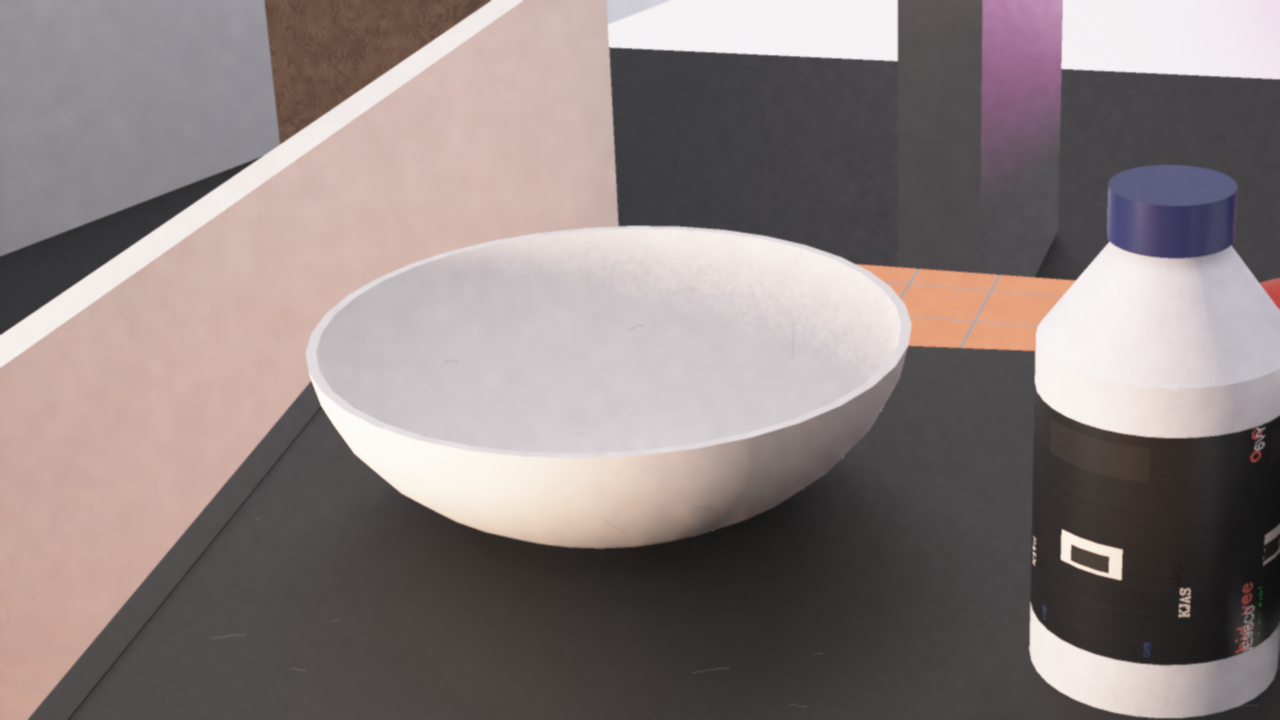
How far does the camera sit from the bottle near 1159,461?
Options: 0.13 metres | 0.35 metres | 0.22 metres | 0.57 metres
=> 0.57 metres
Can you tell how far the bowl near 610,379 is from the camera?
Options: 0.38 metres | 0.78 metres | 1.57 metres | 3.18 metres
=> 0.78 metres
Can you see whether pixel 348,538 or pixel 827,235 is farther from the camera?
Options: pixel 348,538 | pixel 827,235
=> pixel 827,235
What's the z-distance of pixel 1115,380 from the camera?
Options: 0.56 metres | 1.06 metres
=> 0.56 metres
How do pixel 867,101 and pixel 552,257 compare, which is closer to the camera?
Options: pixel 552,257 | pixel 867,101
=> pixel 552,257
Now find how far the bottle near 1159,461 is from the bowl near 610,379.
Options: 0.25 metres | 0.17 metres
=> 0.25 metres
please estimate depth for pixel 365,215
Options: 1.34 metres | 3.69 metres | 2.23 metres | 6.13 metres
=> 1.34 metres
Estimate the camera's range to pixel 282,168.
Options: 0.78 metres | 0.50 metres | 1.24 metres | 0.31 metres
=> 1.24 metres
